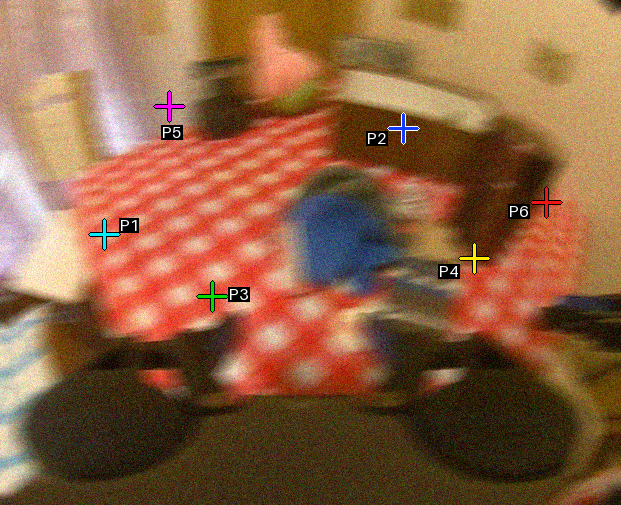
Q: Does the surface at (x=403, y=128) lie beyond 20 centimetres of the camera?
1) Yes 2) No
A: 1
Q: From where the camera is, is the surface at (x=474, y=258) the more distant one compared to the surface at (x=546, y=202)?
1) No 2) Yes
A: 1
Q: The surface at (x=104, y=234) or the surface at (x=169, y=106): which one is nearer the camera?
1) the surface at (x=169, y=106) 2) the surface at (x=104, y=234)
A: 2
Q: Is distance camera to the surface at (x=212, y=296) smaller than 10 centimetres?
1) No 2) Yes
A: 1
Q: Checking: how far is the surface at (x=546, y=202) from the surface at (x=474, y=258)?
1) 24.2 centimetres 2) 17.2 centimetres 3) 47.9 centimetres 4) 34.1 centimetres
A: 4
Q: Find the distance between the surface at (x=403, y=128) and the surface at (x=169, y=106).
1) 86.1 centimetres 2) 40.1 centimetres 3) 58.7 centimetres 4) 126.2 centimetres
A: 1
